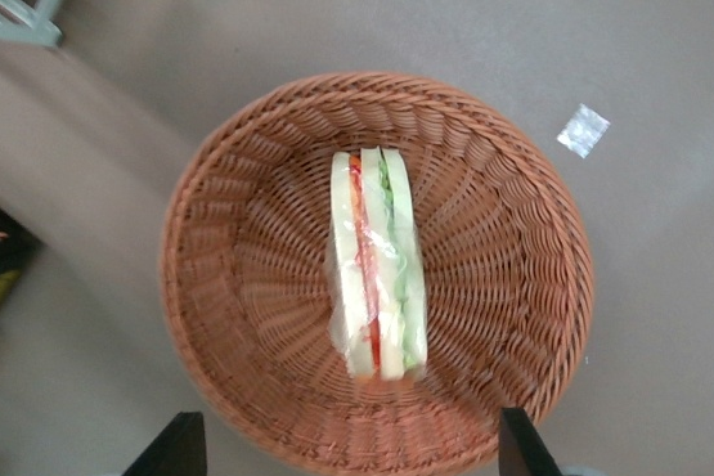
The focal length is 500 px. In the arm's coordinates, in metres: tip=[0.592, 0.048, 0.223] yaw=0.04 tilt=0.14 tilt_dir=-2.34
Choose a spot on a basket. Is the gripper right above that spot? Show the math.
Basket: pixel (228, 239)
Spot straight below the gripper: (383, 273)
Offset right in the picture ≈ -0.122 m
Offset up in the picture ≈ -0.005 m, ignoring height (the point only appears above the landing spot because of the viewpoint)
Picture right, in the arm's axes = (cos(yaw), sin(yaw)) = (cos(0.04), sin(0.04)) = (0.999, 0.040)
Picture up, in the arm's axes = (-sin(yaw), cos(yaw)) = (-0.040, 0.999)
Move = offset right * picture right + offset up * picture up = -0.122 * (0.999, 0.040) + (-0.005) * (-0.040, 0.999) = (-0.122, -0.010) m
New position = tip + move = (0.592, 0.048) + (-0.122, -0.010) = (0.470, 0.038) m
Distance to move = sqrt((-0.122)^2 + (-0.010)^2) = 0.122 m
Lined up (within 0.02 m)? 0.122 >= 0.02, so no
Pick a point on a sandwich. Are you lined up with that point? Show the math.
Sandwich: pixel (376, 263)
Spot straight below the gripper: (383, 273)
Offset right in the picture ≈ -0.005 m
Offset up in the picture ≈ 0.005 m
Picture right, in the arm's axes = (cos(yaw), sin(yaw)) = (cos(0.04), sin(0.04)) = (0.999, 0.040)
Picture up, in the arm's axes = (-sin(yaw), cos(yaw)) = (-0.040, 0.999)
Move = offset right * picture right + offset up * picture up = -0.005 * (0.999, 0.040) + 0.005 * (-0.040, 0.999) = (-0.005, 0.005) m
New position = tip + move = (0.592, 0.048) + (-0.005, 0.005) = (0.587, 0.053) m
Distance to move = sqrt((-0.005)^2 + 0.005^2) = 0.007 m
Lined up (within 0.02 m)? 0.007 < 0.02, so yes
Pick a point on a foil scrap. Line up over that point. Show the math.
Foil scrap: pixel (585, 130)
Spot straight below the gripper: (383, 273)
Offset right in the picture ≈ 0.132 m
Offset up in the picture ≈ 0.071 m
Picture right, in the arm's axes = (cos(yaw), sin(yaw)) = (cos(0.04), sin(0.04)) = (0.999, 0.040)
Picture up, in the arm's axes = (-sin(yaw), cos(yaw)) = (-0.040, 0.999)
Move = offset right * picture right + offset up * picture up = 0.132 * (0.999, 0.040) + 0.071 * (-0.040, 0.999) = (0.129, 0.076) m
New position = tip + move = (0.592, 0.048) + (0.129, 0.076) = (0.721, 0.124) m
Distance to move = sqrt(0.129^2 + 0.076^2) = 0.150 m
Already lined up (within 0.02 m)? 0.150 >= 0.02, so no
